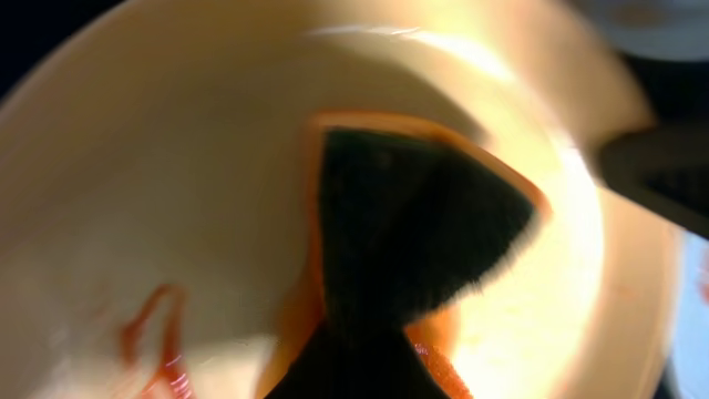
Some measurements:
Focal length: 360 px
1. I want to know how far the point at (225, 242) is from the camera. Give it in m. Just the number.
0.089
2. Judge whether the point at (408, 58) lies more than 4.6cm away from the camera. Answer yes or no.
yes
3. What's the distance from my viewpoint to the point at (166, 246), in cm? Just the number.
8.6
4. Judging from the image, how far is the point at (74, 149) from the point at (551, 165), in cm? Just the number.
12.4
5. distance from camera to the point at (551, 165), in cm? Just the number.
11.1
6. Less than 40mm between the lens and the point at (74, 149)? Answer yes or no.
no
